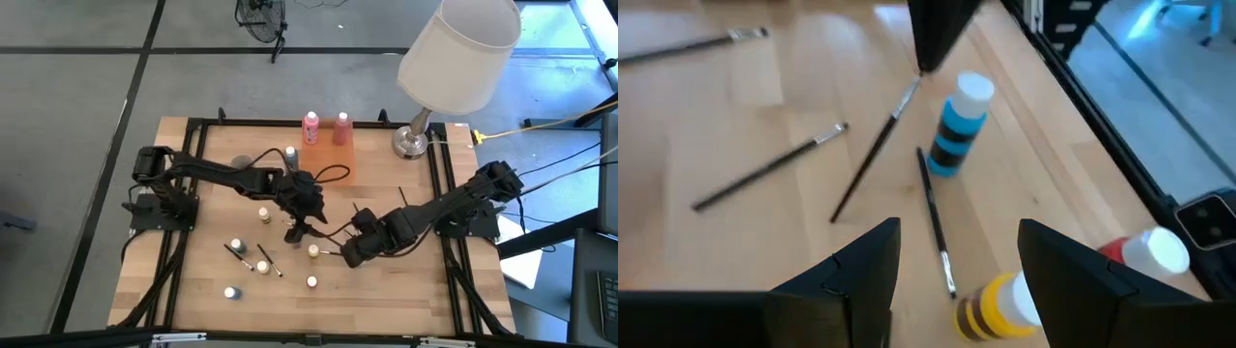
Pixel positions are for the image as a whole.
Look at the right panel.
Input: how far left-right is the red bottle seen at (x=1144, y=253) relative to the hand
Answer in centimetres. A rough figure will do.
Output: It comes to 12 centimetres right.
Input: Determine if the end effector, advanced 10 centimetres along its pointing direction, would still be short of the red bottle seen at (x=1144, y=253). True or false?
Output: false
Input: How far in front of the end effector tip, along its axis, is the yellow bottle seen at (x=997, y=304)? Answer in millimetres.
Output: It's 35 millimetres.
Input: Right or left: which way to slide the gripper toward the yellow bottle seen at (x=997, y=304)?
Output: Should be right.
